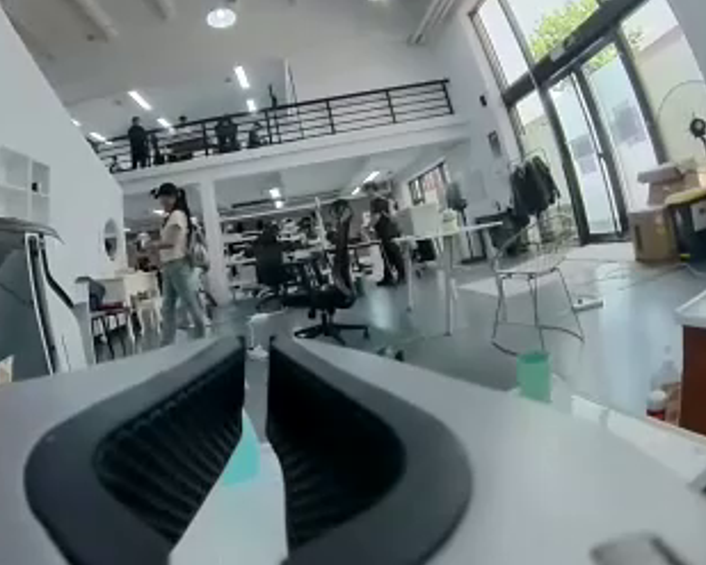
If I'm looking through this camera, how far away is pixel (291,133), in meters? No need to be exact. 5.79 m.
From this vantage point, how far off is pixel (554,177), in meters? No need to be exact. 4.71 m.
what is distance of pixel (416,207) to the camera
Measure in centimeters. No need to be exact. 287 cm.
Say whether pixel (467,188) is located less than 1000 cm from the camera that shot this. Yes.
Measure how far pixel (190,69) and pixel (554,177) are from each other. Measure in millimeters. 6520 mm.
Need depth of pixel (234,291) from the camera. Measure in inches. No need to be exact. 226 in.
